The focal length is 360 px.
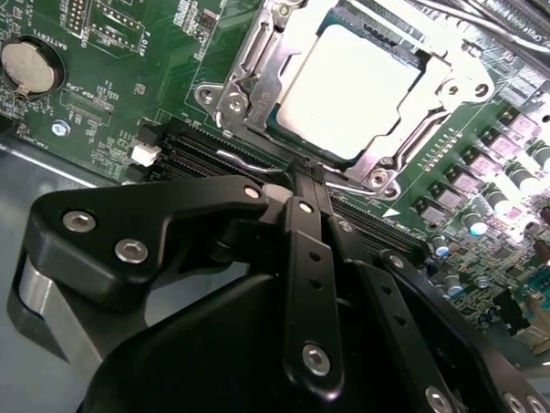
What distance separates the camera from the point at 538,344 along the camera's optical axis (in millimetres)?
190

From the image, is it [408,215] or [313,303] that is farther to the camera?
[408,215]

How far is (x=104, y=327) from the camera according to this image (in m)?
0.067

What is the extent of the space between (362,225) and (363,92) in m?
0.069

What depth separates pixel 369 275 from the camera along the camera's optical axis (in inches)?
3.77

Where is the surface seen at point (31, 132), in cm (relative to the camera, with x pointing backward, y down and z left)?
(-16.4, -3.4, 11.2)

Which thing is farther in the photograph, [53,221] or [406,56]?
[406,56]

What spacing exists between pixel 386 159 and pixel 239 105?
6.7cm

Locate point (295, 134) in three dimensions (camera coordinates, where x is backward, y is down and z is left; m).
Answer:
(-0.151, -0.030, -0.008)

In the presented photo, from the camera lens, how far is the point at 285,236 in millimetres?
100

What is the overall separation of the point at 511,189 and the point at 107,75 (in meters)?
0.184

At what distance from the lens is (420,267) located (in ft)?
0.595

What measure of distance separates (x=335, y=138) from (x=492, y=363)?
0.309 ft

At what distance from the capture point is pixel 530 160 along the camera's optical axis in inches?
6.20

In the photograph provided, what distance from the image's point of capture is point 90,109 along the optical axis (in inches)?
6.13

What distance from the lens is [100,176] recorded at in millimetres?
176

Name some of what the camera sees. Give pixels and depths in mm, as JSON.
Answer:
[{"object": "cpu cover", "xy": [246, 75], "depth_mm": 137}]

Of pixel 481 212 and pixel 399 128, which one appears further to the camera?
pixel 481 212
